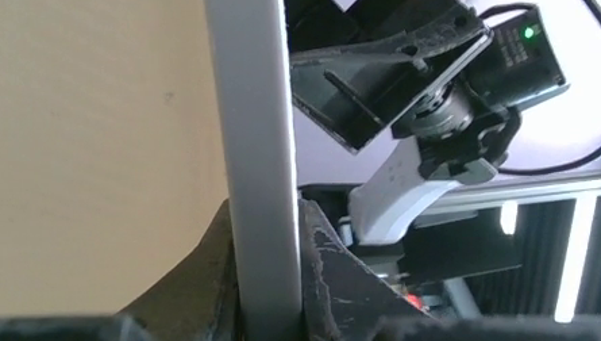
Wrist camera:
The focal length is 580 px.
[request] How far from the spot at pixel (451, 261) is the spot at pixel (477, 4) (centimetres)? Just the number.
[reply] 74.2
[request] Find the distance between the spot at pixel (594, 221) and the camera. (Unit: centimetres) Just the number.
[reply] 314.2
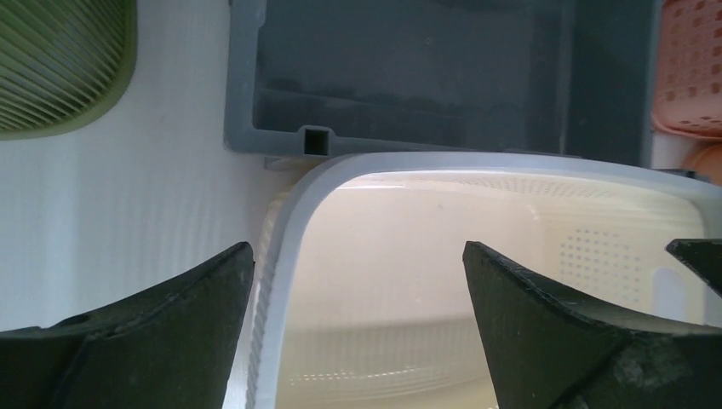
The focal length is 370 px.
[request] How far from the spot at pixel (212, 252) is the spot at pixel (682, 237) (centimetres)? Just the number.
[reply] 41.3
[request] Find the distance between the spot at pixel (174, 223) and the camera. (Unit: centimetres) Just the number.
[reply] 31.0
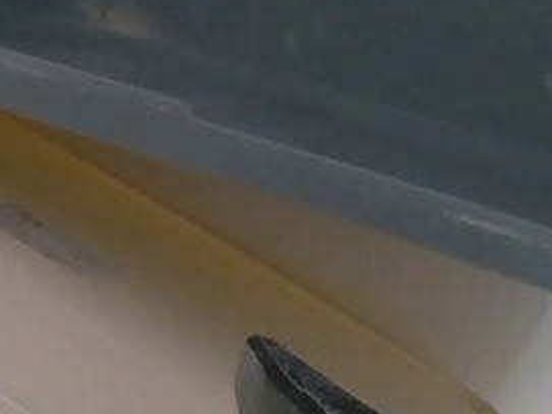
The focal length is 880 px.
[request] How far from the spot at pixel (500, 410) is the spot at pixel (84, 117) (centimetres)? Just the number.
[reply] 22.3
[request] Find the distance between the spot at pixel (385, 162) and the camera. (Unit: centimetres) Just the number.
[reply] 23.4
